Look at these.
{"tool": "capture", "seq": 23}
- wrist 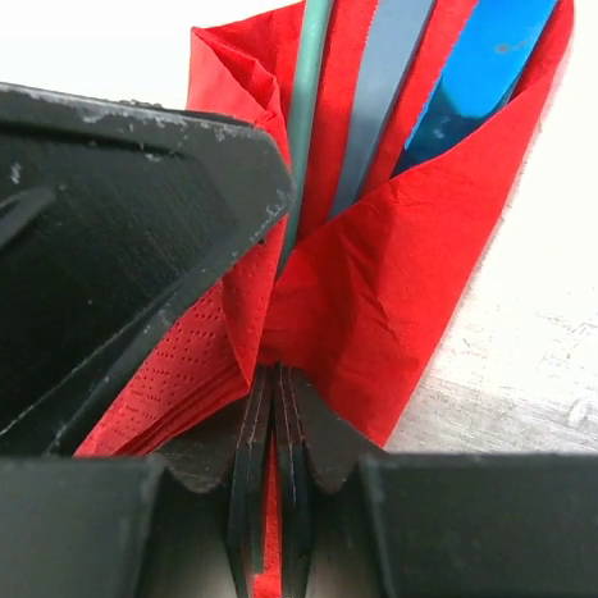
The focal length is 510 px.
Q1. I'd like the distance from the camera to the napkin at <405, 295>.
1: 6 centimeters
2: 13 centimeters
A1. 2

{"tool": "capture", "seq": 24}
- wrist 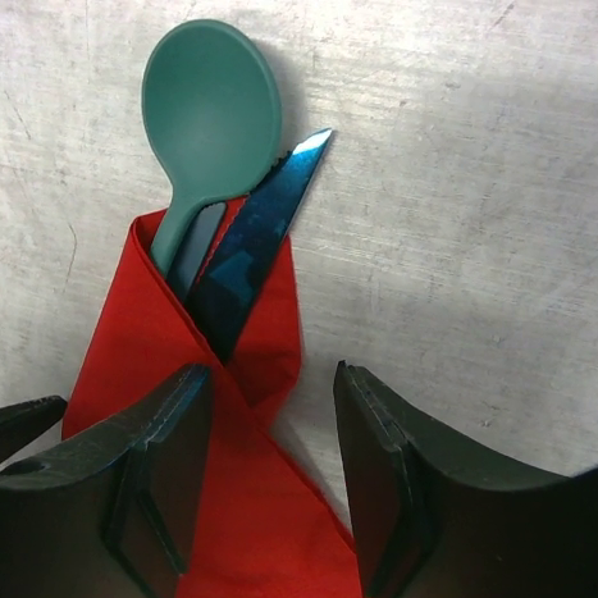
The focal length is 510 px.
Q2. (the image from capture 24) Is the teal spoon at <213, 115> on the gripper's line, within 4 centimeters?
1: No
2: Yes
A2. 1

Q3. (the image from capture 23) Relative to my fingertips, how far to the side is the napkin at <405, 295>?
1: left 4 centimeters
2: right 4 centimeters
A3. 2

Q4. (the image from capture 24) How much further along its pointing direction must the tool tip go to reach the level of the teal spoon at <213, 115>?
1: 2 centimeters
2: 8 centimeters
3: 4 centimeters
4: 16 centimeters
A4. 3

